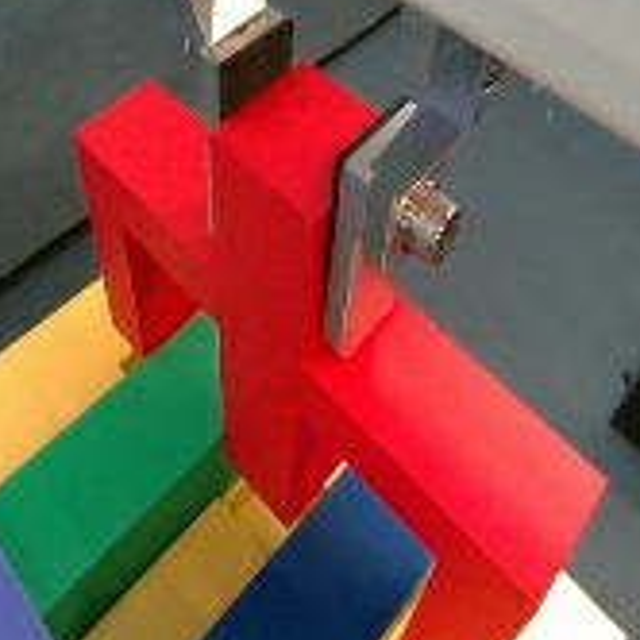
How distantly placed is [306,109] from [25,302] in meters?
0.250

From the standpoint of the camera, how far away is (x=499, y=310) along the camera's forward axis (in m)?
0.376

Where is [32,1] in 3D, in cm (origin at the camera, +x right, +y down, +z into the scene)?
(-16.0, -13.3, 33.1)

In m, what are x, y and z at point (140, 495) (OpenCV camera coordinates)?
(-0.058, 0.043, 0.190)

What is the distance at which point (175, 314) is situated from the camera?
22.6cm

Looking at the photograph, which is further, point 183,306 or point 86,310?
point 86,310

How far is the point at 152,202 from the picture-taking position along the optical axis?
0.538 feet

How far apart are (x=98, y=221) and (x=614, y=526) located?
269 mm

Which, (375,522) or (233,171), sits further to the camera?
(375,522)

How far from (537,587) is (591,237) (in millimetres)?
343

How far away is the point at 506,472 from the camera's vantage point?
13.2 cm

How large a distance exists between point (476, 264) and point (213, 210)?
0.281m

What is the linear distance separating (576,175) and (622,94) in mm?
422

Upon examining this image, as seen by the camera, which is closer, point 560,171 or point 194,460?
point 194,460

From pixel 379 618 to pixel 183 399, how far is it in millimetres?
87

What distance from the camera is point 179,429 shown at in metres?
0.204

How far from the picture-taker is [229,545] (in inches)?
8.46

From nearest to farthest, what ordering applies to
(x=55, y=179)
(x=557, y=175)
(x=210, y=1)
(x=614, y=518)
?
(x=210, y=1) < (x=614, y=518) < (x=55, y=179) < (x=557, y=175)

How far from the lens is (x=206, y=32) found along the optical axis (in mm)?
125

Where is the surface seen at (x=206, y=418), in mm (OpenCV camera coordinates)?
(-40, 26, 209)

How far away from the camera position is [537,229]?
419mm

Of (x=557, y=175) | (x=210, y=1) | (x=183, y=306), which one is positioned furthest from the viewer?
(x=557, y=175)

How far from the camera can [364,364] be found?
143 millimetres
